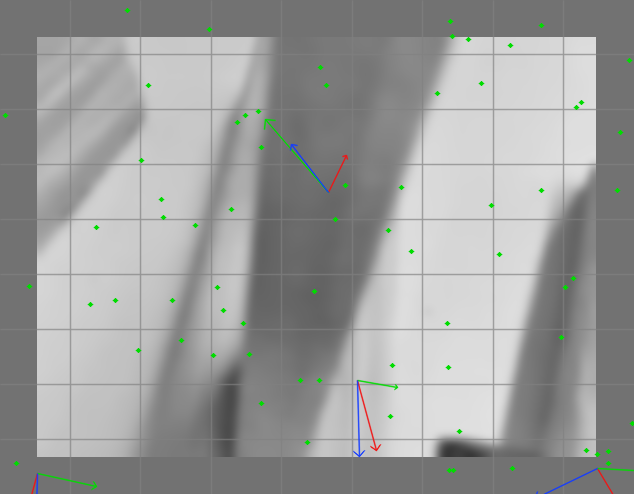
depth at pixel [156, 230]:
167 mm.
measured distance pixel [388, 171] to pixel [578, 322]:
96 mm.
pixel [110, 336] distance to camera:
141 mm.
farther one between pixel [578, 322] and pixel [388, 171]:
Pixel [578, 322].
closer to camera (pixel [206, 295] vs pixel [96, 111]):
Pixel [206, 295].
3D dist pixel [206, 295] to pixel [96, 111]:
76 mm.
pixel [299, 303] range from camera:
63 mm.
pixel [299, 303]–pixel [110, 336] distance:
92 mm.
